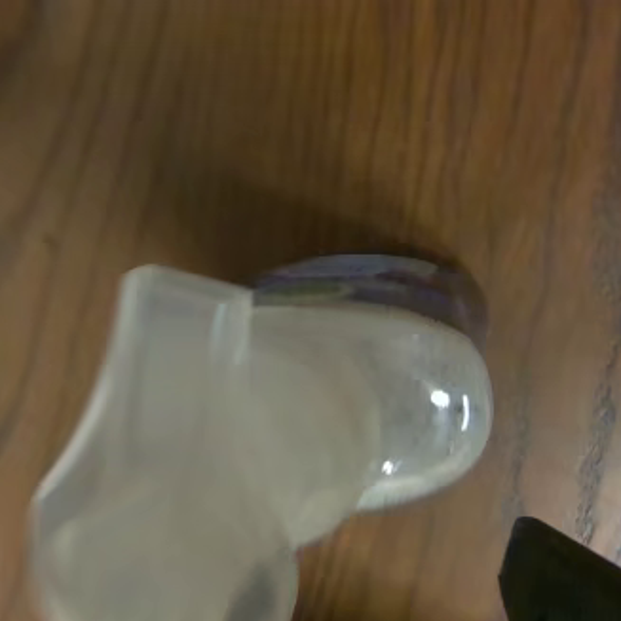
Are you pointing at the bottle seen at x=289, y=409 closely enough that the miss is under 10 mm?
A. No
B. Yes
A
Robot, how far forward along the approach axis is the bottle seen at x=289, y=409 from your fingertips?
18 mm
